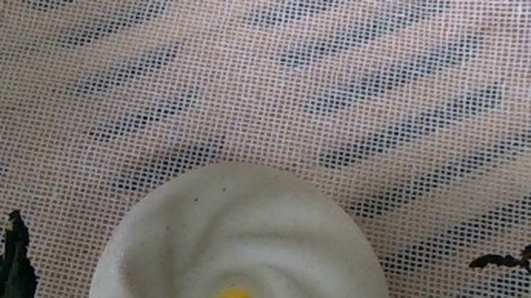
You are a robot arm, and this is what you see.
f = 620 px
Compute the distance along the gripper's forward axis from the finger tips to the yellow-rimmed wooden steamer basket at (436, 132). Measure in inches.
1.9in.

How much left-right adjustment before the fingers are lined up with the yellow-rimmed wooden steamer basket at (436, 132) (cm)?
Right 4.0cm.

